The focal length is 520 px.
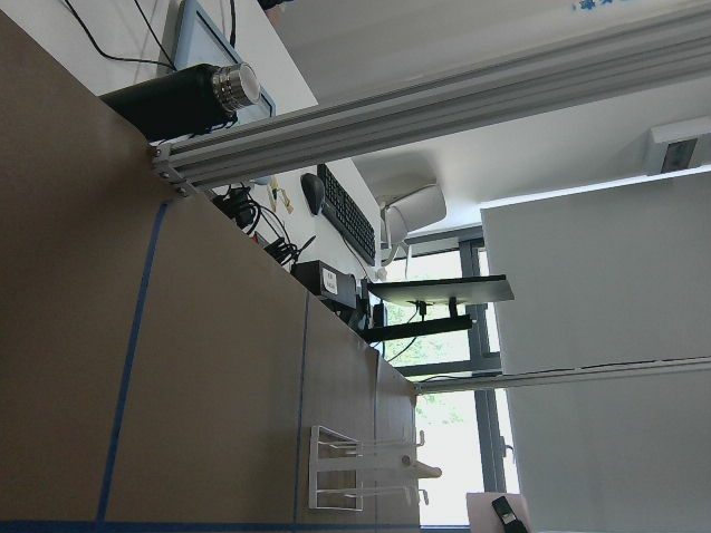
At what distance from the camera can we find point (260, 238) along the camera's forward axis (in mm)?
1009

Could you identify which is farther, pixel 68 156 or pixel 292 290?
pixel 292 290

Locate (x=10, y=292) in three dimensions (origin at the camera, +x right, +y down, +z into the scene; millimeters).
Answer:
(-277, 21, 415)

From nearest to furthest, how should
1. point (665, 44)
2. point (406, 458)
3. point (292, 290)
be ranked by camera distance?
1. point (665, 44)
2. point (406, 458)
3. point (292, 290)

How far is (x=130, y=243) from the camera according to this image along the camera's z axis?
55.1cm

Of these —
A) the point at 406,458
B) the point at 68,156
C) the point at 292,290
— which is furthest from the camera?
the point at 292,290

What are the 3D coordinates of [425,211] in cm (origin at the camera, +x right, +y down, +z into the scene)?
(37.8, -29.7, 278.7)

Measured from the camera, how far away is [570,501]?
235.8cm

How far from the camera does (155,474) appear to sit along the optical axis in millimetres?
533

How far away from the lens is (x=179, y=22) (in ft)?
2.80

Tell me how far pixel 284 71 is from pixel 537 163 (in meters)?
1.74

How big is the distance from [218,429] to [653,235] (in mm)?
2673

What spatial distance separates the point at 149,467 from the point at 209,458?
102 mm

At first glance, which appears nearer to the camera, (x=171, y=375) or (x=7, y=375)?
(x=7, y=375)

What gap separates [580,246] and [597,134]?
62.1 cm

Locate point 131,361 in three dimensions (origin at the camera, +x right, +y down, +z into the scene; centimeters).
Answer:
(-22.7, 9.7, 52.6)

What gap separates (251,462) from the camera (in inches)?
27.78

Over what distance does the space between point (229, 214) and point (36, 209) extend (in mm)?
422

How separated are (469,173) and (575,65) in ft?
7.55

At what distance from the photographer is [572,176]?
2744 millimetres

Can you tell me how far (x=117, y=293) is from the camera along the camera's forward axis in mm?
524

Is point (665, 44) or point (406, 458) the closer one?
point (665, 44)

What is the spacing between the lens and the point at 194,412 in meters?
0.61
